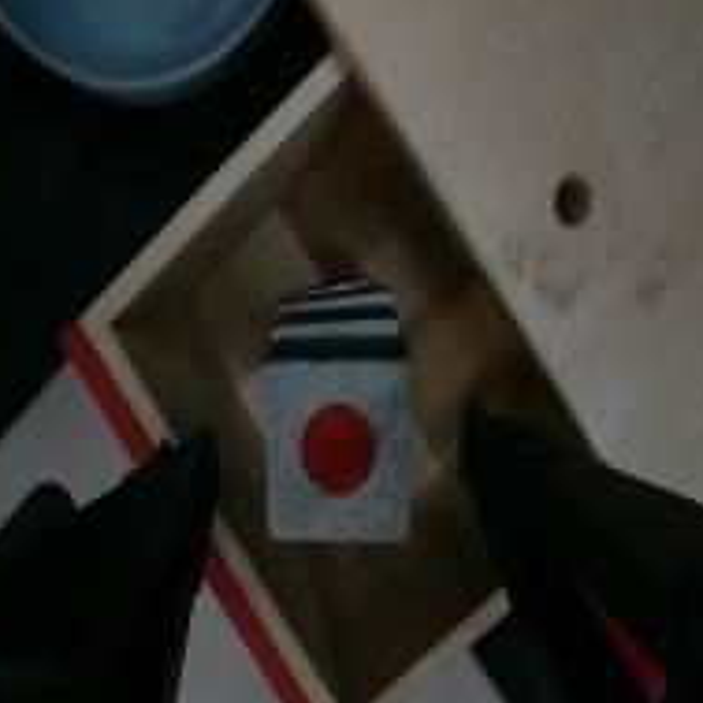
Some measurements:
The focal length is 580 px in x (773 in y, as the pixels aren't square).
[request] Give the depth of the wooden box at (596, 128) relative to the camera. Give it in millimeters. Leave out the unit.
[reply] 150
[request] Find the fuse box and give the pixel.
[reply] Not found
